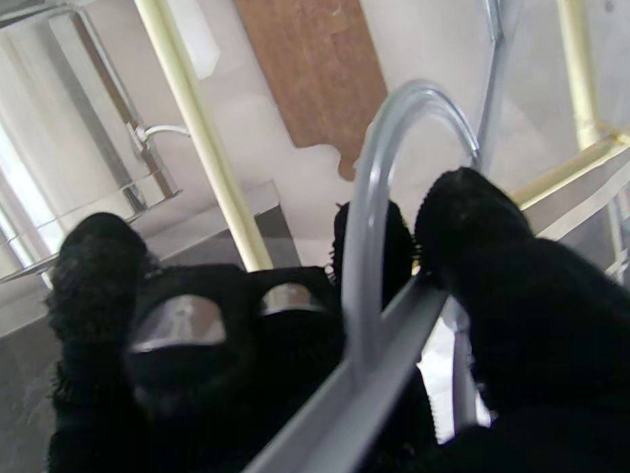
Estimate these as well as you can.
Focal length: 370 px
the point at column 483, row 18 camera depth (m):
0.556
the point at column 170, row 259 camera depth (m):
0.439
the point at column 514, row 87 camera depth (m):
0.597
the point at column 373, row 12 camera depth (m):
0.488
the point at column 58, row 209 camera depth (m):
0.404
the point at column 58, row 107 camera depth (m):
0.393
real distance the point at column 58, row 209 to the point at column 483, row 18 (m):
0.628
